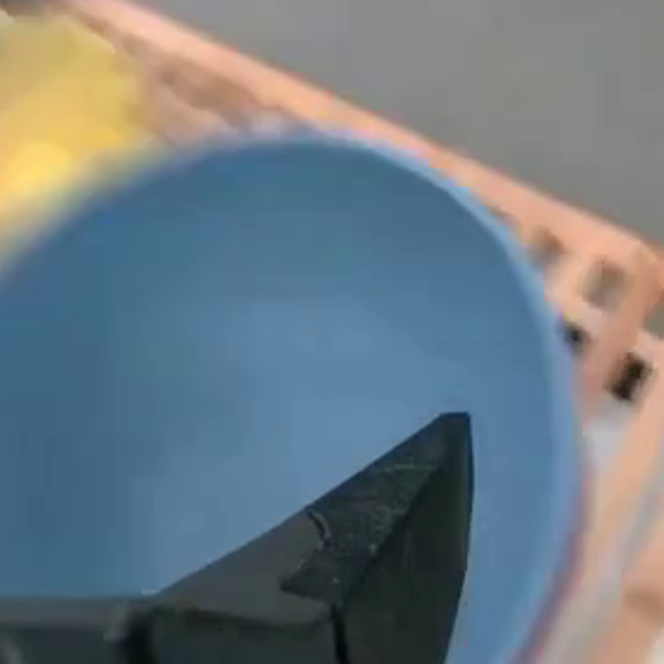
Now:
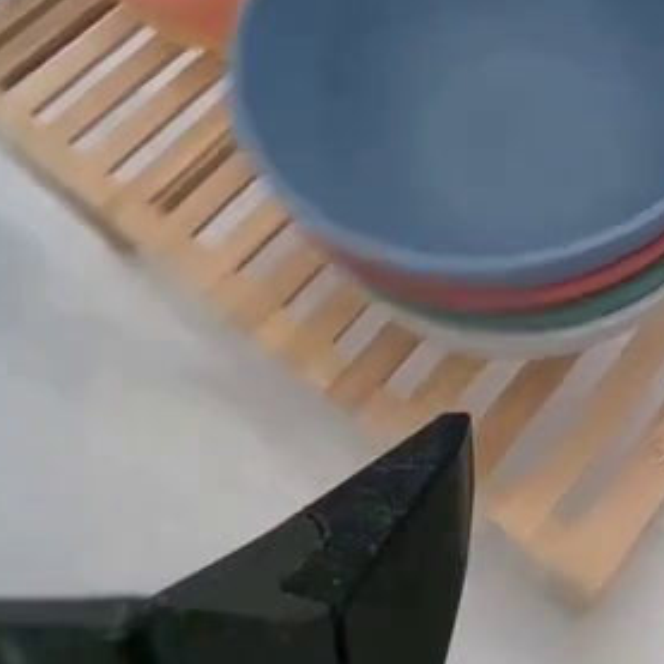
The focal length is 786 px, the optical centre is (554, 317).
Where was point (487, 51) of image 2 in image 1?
[259, 378]
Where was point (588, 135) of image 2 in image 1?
hidden
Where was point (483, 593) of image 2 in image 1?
out of view
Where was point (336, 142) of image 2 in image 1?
[55, 553]
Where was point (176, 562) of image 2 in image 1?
out of view
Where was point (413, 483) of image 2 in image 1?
on the gripper
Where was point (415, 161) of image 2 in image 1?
[174, 541]
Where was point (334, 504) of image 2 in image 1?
on the gripper
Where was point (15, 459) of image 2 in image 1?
out of view
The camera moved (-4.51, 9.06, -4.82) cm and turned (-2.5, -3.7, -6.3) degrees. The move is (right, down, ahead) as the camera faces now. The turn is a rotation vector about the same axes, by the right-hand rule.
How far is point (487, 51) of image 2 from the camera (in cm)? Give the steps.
Same point in image 1: (259, 378)
Lens distortion: small
Without the rotation = (259, 378) rotated by (2.5, 3.7, 6.3) degrees = (313, 313)
Disparity in y = 313 - 51 = 262 px
Pixels from centre = 313 - 317 = -4 px
Depth = (focal length * move down - pixels from centre * move ahead) / disparity = (786 * 9.06 - (-4) * (-4.82)) / 262 = (7121.16 - 19.28) / 262 = 7101.88 / 262 = 27.1 cm
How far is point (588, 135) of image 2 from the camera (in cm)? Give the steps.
Same point in image 1: hidden, so can't triangulate
Depth by eye: about 25.9 cm
